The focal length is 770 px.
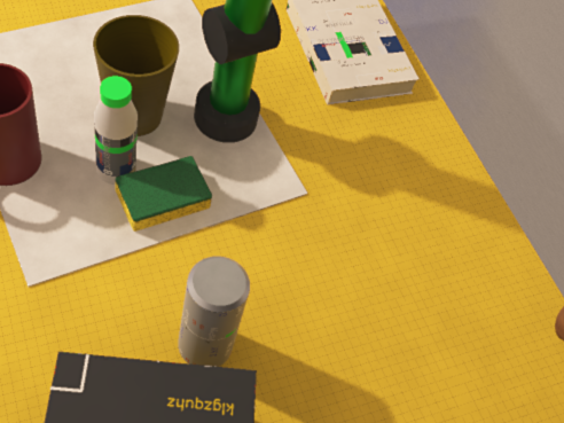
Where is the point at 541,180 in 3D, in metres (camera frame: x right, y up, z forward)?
(0.617, 0.074, 1.872)

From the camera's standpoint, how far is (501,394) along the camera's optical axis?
30.89 inches

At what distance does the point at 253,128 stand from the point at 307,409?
331 mm

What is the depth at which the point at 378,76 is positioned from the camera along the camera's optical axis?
0.963m

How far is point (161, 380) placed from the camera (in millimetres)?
621

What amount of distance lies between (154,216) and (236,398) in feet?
0.812

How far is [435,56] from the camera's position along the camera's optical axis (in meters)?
2.047

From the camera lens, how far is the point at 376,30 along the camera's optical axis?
1009mm

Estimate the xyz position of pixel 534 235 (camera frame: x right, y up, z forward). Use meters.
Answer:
(0.570, -0.054, 1.777)

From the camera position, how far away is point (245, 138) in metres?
0.898

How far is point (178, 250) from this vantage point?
31.89 inches

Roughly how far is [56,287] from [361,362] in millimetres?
313

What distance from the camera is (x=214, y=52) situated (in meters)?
0.794

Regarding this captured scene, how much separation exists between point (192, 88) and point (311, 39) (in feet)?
0.551
